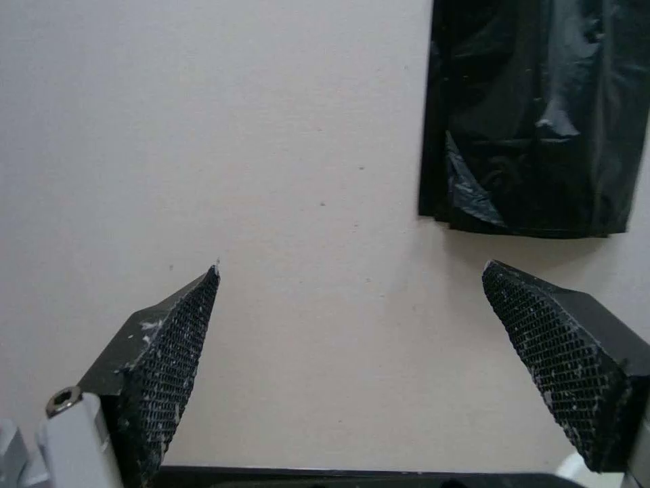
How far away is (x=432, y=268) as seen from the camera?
1.725 feet

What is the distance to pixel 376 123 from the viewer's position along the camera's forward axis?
493 mm

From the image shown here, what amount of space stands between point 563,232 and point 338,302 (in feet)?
1.066

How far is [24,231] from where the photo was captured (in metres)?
0.569

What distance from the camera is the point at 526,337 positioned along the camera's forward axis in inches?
3.99

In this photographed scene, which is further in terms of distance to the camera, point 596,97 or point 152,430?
point 596,97

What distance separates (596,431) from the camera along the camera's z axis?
7.8 centimetres

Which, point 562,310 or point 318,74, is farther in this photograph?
point 318,74

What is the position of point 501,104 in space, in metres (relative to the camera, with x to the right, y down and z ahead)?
(0.224, -0.138, 0.423)

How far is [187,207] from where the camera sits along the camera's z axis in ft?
1.767

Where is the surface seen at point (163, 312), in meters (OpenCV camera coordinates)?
(-0.046, 0.014, 0.094)

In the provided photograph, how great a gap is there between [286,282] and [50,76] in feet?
1.455

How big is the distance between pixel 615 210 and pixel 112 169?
74.4 cm

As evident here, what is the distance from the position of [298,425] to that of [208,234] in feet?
0.973

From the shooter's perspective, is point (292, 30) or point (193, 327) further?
point (292, 30)

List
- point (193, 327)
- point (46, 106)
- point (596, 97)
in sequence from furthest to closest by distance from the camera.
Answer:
point (46, 106)
point (596, 97)
point (193, 327)

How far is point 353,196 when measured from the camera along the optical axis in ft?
1.689

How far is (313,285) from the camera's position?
1.791 ft

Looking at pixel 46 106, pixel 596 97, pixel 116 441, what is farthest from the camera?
pixel 46 106

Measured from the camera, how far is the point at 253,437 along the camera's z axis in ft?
1.991

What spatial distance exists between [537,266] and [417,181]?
0.700 feet

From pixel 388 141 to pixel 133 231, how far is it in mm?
431

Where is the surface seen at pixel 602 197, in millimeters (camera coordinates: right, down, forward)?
(356, -50, 426)
